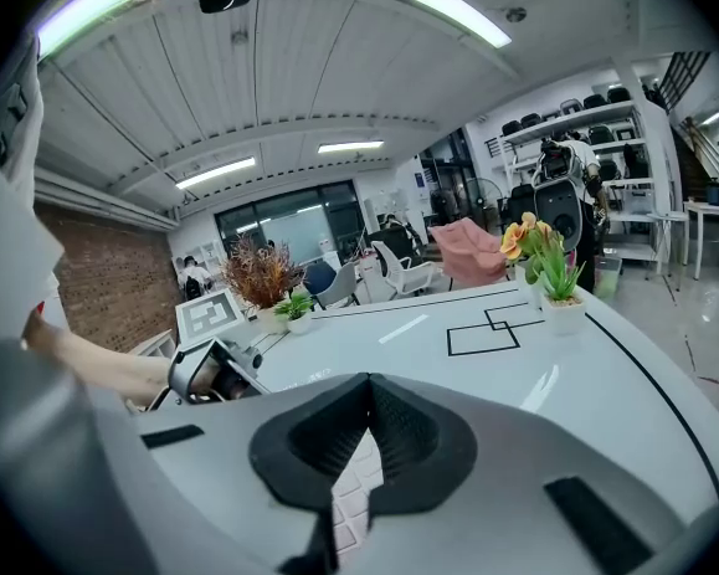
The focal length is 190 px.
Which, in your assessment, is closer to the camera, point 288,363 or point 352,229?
point 288,363

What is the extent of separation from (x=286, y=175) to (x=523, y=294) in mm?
4725

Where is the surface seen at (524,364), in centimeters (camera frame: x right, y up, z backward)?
(18.8, -9.1, -16.2)

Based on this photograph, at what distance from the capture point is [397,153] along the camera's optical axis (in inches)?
157.62

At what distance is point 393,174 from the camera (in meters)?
4.403

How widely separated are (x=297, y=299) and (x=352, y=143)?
3.155 m

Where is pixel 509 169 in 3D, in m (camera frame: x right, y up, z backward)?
(2.070, 1.648, -1.873)

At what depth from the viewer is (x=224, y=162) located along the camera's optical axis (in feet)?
7.684

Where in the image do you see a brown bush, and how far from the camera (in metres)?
(262, 272), 0.439 metres

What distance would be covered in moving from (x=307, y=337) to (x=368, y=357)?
0.194 meters

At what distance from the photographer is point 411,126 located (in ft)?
8.805

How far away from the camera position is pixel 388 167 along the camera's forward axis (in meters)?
4.343

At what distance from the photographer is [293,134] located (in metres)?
2.164

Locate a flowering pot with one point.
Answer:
(540, 277)

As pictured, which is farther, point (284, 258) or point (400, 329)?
point (284, 258)

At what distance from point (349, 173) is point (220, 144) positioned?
3.045 metres

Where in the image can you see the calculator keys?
[354,496]

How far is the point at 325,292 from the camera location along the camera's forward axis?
152.4cm

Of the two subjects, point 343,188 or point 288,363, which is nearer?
point 288,363

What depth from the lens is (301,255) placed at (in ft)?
14.334
